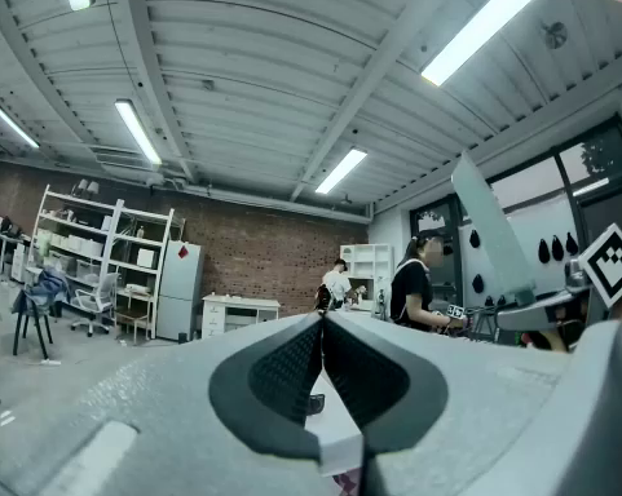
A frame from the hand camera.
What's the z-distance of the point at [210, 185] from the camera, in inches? 127.7 inches
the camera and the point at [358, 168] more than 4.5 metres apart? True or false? false
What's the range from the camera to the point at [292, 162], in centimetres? 286.1 centimetres
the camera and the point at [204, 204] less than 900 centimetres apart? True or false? true
